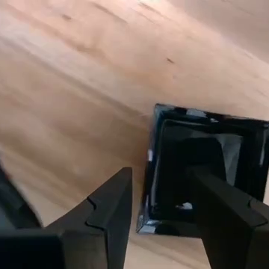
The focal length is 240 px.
The estimated depth of the spot at pixel (19, 161) from the camera is 4.9 in.
Of the spot at pixel (244, 224) and the spot at pixel (20, 219), nearest the camera position is the spot at pixel (244, 224).
From where the picture was taken, the spot at pixel (220, 13) is about 5.1 in away.
From the viewpoint of this photo, the spot at pixel (163, 18) is 5.0 in away.
The range from the camera to the spot at pixel (189, 91) is 5.1 in.
